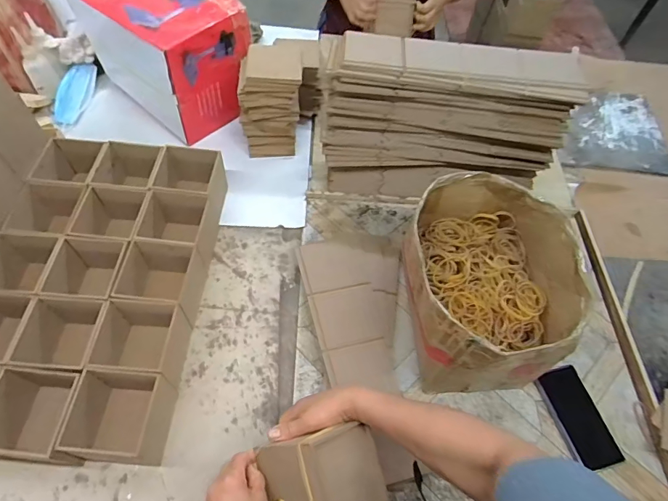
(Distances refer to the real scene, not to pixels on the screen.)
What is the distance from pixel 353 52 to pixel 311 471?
0.67 meters

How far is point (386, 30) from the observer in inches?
49.82

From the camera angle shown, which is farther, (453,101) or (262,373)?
(453,101)

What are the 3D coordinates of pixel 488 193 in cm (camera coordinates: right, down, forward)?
(26.5, -9.8, 74.3)

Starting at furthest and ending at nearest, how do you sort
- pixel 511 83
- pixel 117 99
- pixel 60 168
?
1. pixel 117 99
2. pixel 60 168
3. pixel 511 83

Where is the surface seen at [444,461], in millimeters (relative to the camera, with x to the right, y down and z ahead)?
(118, 227, 452)

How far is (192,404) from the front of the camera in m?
0.69

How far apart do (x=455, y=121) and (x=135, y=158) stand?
2.155 ft

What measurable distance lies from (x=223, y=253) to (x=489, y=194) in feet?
1.69

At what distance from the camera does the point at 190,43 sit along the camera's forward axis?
2.706ft

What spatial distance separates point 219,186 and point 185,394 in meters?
0.40

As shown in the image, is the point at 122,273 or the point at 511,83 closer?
the point at 122,273

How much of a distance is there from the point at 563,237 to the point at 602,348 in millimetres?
260

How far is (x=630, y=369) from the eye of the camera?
2.519ft

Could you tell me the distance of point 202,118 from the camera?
3.198ft

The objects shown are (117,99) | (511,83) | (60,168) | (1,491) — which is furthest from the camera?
(117,99)

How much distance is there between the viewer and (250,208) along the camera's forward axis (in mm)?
1013

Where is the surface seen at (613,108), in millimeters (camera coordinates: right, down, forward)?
(752, -382, 1182)

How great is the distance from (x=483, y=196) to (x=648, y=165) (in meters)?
0.58

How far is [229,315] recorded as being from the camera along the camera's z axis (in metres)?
0.77

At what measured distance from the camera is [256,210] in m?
1.02

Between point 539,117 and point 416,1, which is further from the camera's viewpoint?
point 416,1

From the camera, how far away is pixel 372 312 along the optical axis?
2.553 ft
